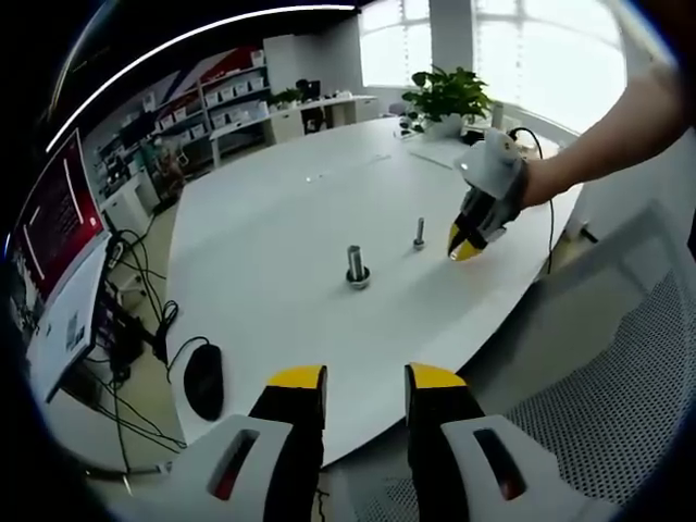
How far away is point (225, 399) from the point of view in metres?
0.226

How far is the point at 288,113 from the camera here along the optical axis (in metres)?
2.383

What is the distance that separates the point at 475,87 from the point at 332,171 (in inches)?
31.29

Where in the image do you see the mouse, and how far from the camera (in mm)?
(203,380), 223 mm

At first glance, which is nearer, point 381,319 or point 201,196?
point 381,319

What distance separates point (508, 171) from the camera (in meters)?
0.199

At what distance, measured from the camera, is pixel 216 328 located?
0.995ft

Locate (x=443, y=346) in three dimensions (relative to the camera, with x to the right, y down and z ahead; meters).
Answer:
(0.103, 0.104, 0.268)

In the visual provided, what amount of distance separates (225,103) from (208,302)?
546.7 centimetres

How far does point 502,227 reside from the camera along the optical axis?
0.865ft

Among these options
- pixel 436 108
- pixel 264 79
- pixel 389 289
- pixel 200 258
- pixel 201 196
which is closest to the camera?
pixel 389 289

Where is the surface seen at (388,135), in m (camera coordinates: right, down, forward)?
(0.122, -0.591, 0.931)

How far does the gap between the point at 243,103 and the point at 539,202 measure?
566.4 cm

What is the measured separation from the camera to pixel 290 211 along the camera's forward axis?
1.688 feet

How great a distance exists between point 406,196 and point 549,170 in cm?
34.9

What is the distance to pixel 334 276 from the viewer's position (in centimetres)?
36.3

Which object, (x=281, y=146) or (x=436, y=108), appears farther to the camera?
(x=281, y=146)

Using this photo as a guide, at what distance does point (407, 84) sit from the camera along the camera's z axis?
8.917 feet
